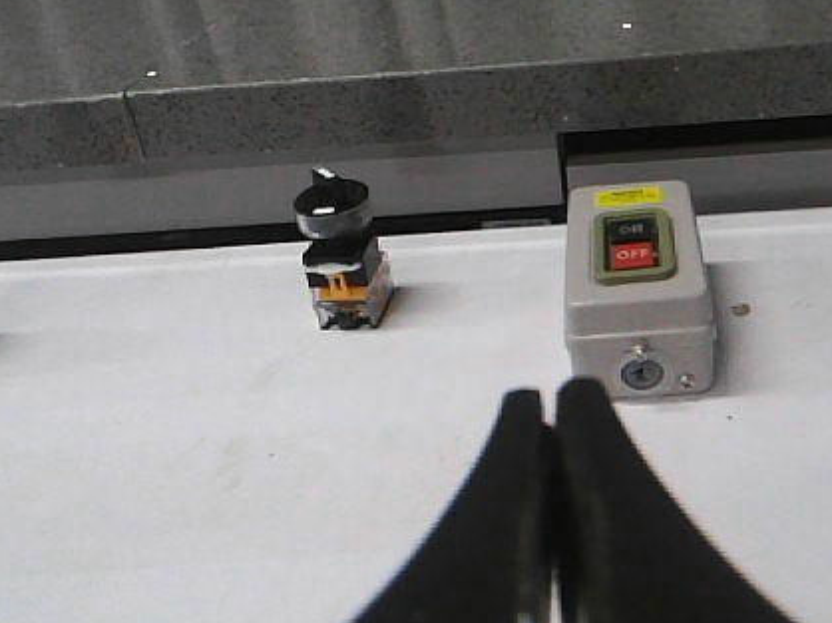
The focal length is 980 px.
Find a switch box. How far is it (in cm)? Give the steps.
Pixel: (637, 293)
Opposite edges: (566, 295), (707, 285)
Apparent size = sqrt((707 - 566)^2 + (295 - 285)^2) = 141 px
Actual size: about 5.4 cm
Distance from the camera = focal length * actual size / apparent size = 980 * 5.4 / 141 = 37.5 cm
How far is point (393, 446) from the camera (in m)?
0.390
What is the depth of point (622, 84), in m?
0.488
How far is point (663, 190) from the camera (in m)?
0.446
